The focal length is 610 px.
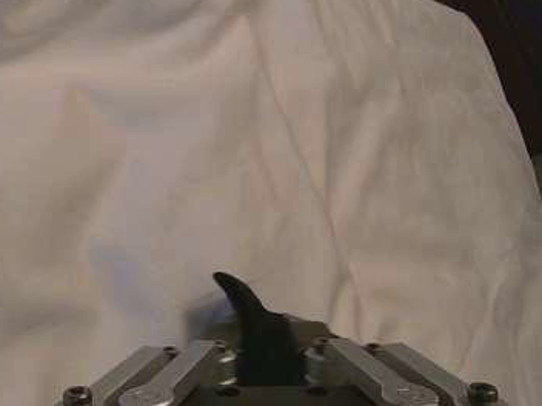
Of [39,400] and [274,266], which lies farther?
[274,266]

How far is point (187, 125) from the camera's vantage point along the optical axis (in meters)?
0.255

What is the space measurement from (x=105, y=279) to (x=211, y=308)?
0.157 feet

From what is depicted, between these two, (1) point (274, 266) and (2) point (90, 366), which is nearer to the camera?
(2) point (90, 366)

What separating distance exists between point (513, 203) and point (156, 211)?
749 millimetres

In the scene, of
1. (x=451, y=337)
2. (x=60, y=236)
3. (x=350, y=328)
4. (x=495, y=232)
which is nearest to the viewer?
(x=60, y=236)

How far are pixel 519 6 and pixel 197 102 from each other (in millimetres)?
2782

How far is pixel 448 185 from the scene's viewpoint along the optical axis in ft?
2.050

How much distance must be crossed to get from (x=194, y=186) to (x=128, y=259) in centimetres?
5.3

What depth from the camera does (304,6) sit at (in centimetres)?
42.4

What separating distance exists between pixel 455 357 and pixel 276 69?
9.43 inches

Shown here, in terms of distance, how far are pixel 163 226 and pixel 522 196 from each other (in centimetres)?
91.5

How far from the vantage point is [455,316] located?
0.476m

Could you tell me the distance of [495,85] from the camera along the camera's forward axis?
131.2 cm

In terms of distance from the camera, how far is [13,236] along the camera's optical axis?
0.160m

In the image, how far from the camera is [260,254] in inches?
10.10

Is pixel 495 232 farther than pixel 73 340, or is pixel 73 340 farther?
pixel 495 232

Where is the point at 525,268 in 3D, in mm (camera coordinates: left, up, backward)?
(-328, -84, -811)

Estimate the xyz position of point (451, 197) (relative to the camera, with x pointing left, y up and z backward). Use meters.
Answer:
(-0.176, 0.006, -0.611)

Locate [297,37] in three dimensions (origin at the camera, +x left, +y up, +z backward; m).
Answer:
(-0.017, 0.107, -0.395)

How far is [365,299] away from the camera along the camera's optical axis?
35.7 cm

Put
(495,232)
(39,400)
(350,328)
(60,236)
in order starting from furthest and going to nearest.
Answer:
1. (495,232)
2. (350,328)
3. (60,236)
4. (39,400)

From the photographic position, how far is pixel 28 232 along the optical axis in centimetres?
16.5
